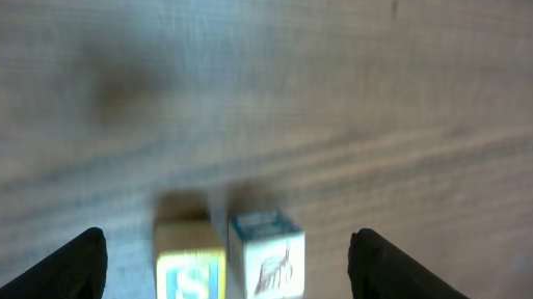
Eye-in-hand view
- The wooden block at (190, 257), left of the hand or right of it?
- It's left for the wooden block at (190, 257).
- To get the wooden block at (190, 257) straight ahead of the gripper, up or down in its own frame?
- Move the gripper down.
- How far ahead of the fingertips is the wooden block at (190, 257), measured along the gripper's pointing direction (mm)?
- 30 mm along the approach axis.
